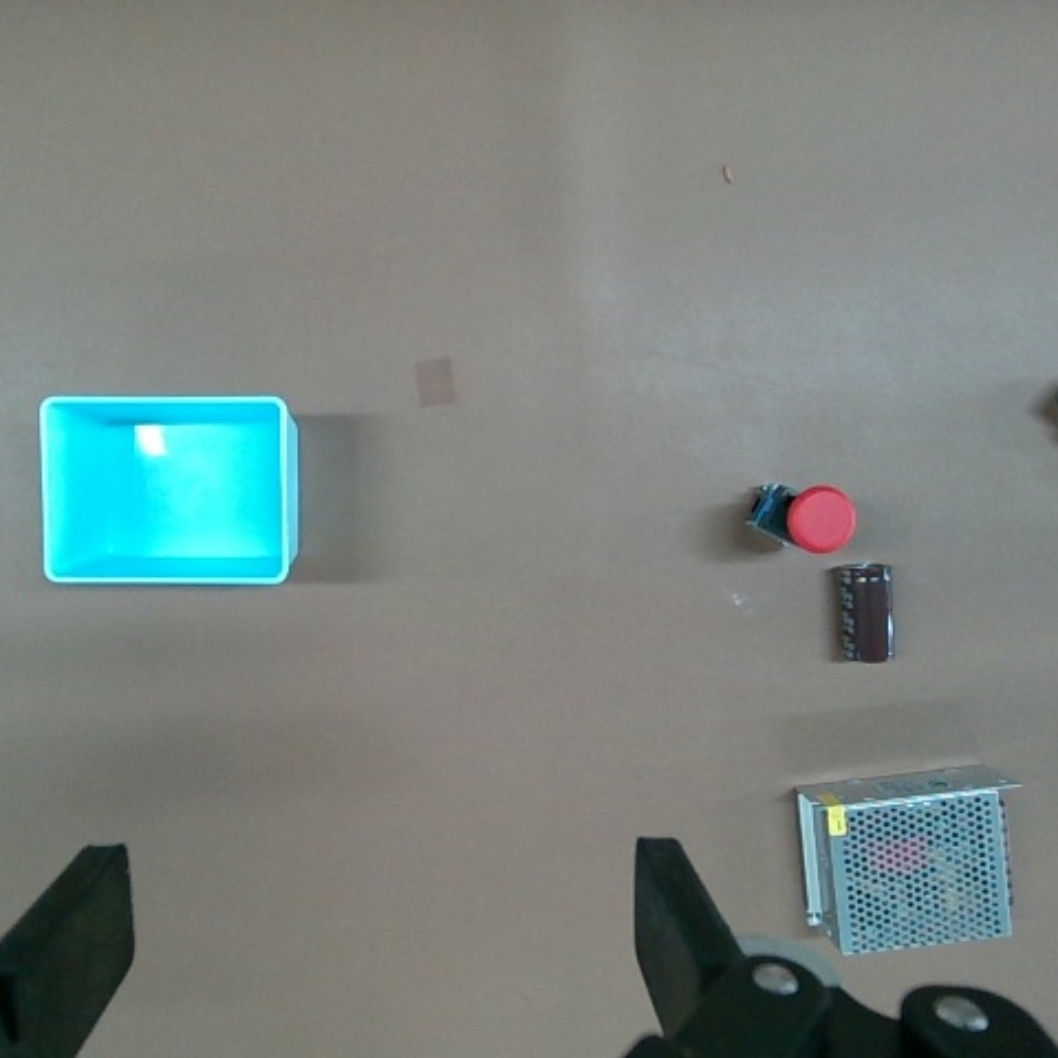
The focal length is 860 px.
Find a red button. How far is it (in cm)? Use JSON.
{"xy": [823, 512], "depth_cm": 47.8}
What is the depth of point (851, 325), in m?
0.56
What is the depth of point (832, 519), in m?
0.48
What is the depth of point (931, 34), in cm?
54.2
